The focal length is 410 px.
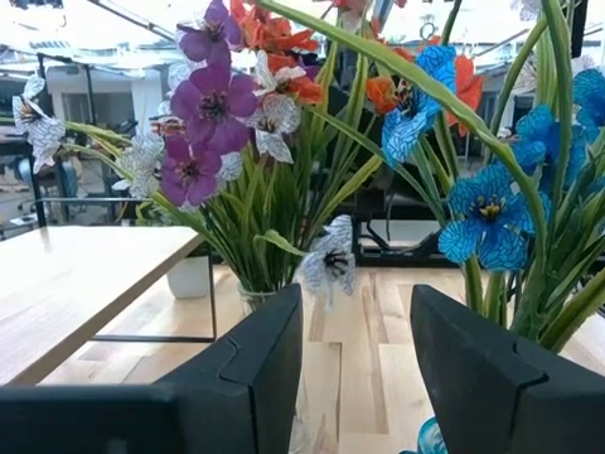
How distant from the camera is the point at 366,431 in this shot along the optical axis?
0.360 m

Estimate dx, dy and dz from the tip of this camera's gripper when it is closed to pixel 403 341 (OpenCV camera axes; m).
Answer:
(0.115, 0.125, 0.405)

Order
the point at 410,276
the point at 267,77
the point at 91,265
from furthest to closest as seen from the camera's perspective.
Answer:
the point at 410,276 → the point at 91,265 → the point at 267,77

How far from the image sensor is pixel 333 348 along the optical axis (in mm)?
497

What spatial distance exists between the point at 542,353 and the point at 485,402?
1.3cm

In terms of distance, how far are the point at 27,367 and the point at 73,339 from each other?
0.035m

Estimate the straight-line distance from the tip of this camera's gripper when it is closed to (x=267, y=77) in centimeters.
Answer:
13.1

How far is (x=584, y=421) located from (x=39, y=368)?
0.249m

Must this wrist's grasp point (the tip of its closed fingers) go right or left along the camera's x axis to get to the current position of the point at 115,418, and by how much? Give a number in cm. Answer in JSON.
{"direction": "left", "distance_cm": 3.2}

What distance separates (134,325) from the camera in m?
0.565

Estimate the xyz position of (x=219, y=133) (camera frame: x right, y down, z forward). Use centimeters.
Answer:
(-3.8, -4.4, 19.4)

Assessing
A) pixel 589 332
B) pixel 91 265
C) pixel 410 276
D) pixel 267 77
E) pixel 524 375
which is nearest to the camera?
pixel 524 375

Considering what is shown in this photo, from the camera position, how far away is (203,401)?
1.62 inches

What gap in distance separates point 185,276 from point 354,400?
0.336 m

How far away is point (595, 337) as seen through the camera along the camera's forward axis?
0.508 metres

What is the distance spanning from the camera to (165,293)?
2.196 feet

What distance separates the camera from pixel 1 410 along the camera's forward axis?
36 mm

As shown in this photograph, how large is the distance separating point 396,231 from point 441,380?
32.48 inches

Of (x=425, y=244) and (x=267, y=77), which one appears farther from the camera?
(x=425, y=244)

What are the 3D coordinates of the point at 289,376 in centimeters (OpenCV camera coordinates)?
(-0.3, 3.1, 8.4)

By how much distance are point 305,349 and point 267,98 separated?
36.9cm

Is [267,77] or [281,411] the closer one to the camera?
[281,411]

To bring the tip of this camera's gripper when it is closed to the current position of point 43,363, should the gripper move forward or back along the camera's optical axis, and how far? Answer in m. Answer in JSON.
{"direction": "forward", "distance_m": 0.113}

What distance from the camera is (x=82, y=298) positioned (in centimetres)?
29.8

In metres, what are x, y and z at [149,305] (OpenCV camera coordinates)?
(-0.231, 0.120, 0.627)

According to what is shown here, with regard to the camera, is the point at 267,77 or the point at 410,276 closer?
the point at 267,77

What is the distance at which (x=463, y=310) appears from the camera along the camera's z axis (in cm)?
8.5
